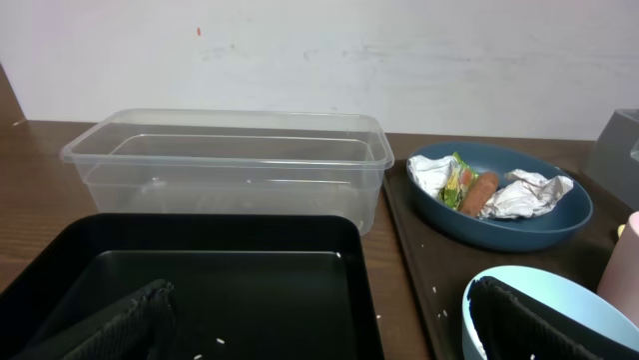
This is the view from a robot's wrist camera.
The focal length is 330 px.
Does reaching the light blue bowl at (553, 290) mean moving the hand left or right? Answer in a sentence.
Aligning the TCP with the light blue bowl at (553, 290) requires a shift to the right.

How far forward until the jaws are level with the light blue bowl at (553, 290)? Answer in a sentence.
Measured along the approach axis, the fingertips are short of the light blue bowl at (553, 290) by 120 mm.

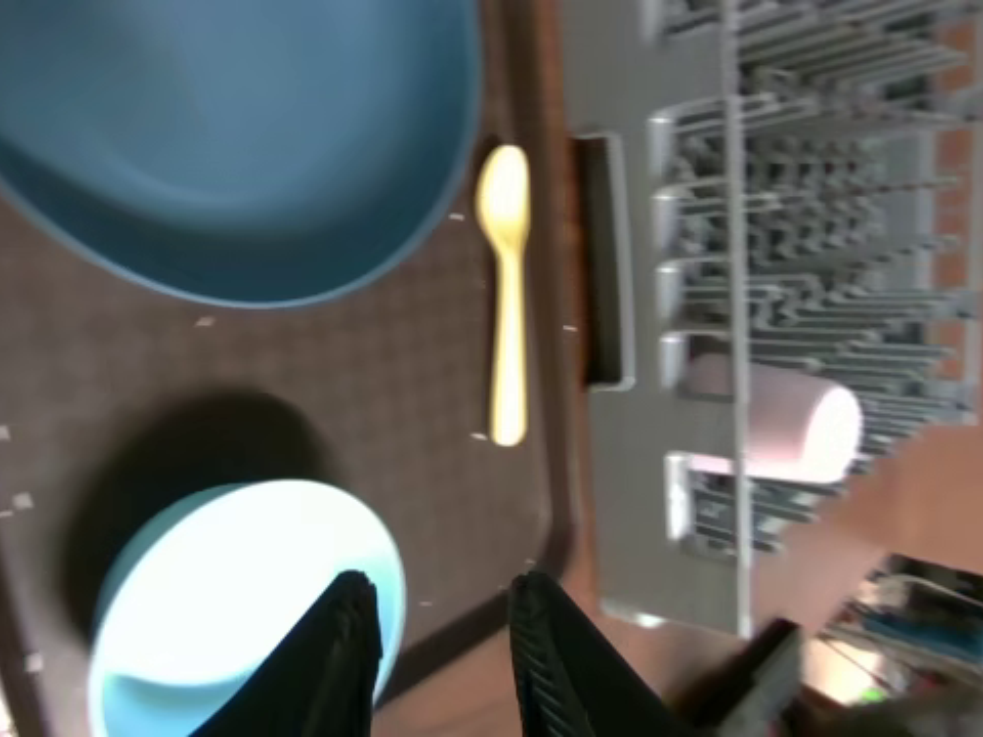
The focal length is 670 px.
Does reaching the brown tray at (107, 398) mean moving the hand left or right? Answer in a sentence.
Aligning the TCP with the brown tray requires a shift to the left.

How far forward until the jaws are level with the brown tray? Answer in a sentence.
Measured along the approach axis, the fingertips are short of the brown tray by 143 mm.

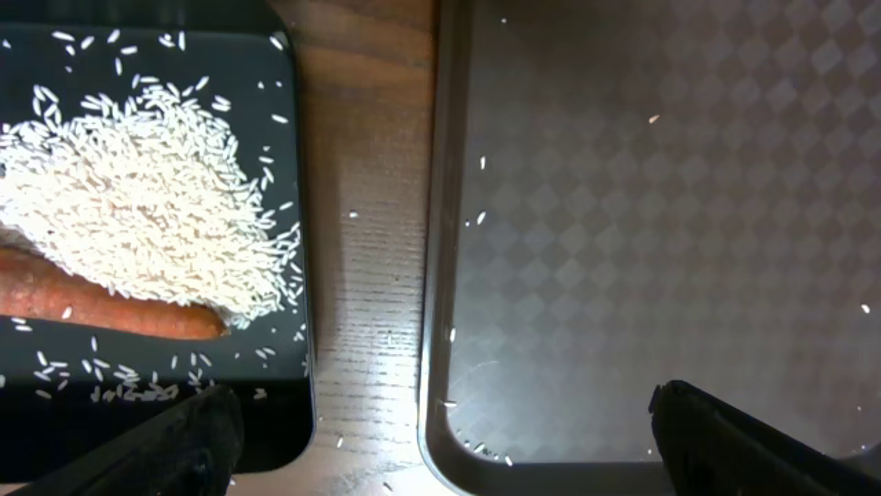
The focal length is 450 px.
Does reaching the black tray at (59, 427) mean moving the hand left or right? Answer in a sentence.
Aligning the TCP with the black tray at (59, 427) requires a shift to the left.

How far forward until the jaws are level with the carrot stick? Answer in a sentence.
Measured along the approach axis, the fingertips are short of the carrot stick by 81 mm.

